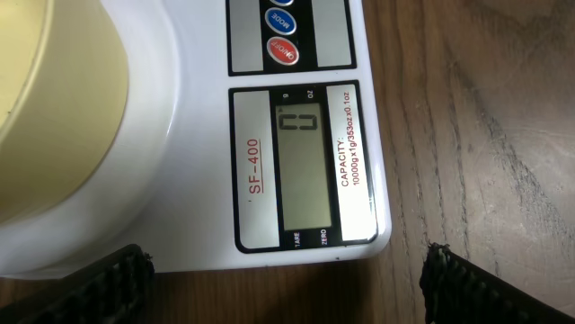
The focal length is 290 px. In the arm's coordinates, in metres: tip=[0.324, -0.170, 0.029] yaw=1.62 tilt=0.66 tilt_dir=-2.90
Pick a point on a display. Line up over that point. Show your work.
Display: pixel (298, 117)
Spot straight below the gripper: (293, 258)
Gap right in the picture ≈ 0.002 m
Gap up in the picture ≈ 0.057 m
Picture right, in the arm's axes = (cos(yaw), sin(yaw)) = (cos(1.62), sin(1.62)) = (-0.049, 0.999)
Picture up, in the arm's axes = (-sin(yaw), cos(yaw)) = (-0.999, -0.049)
Move = gap right × picture right + gap up × picture up = 0.002 × (-0.049, 0.999) + 0.057 × (-0.999, -0.049) = (-0.057, -0.001) m
Target = tip + move = (0.324, -0.170) + (-0.057, -0.001) = (0.267, -0.171) m
Distance to move = √((-0.057)² + (-0.001)²) = 0.057 m
Lined up to begin with (within 0.02 m)? 0.057 ≥ 0.02, so no
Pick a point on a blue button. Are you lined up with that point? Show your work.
Blue button: pixel (280, 21)
Spot straight below the gripper: (293, 258)
Gap right in the picture ≈ -0.007 m
Gap up in the picture ≈ 0.103 m
Picture right, in the arm's axes = (cos(yaw), sin(yaw)) = (cos(1.62), sin(1.62)) = (-0.049, 0.999)
Picture up, in the arm's axes = (-sin(yaw), cos(yaw)) = (-0.999, -0.049)
Move = gap right × picture right + gap up × picture up = -0.007 × (-0.049, 0.999) + 0.103 × (-0.999, -0.049) = (-0.103, -0.012) m
Target = tip + move = (0.324, -0.170) + (-0.103, -0.012) = (0.221, -0.182) m
Distance to move = √((-0.103)² + (-0.012)²) = 0.104 m
Lined up (within 0.02 m)? 0.104 ≥ 0.02, so no
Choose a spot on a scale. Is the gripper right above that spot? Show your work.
Scale: pixel (243, 167)
Spot straight below the gripper: (293, 258)
Gap right in the picture ≈ -0.021 m
Gap up in the picture ≈ 0.035 m
Picture right, in the arm's axes = (cos(yaw), sin(yaw)) = (cos(1.62), sin(1.62)) = (-0.049, 0.999)
Picture up, in the arm's axes = (-sin(yaw), cos(yaw)) = (-0.999, -0.049)
Move = gap right × picture right + gap up × picture up = -0.021 × (-0.049, 0.999) + 0.035 × (-0.999, -0.049) = (-0.034, -0.023) m
Target = tip + move = (0.324, -0.170) + (-0.034, -0.023) = (0.290, -0.193) m
Distance to move = √((-0.034)² + (-0.023)²) = 0.041 m
Lined up (within 0.02 m)? 0.041 ≥ 0.02, so no
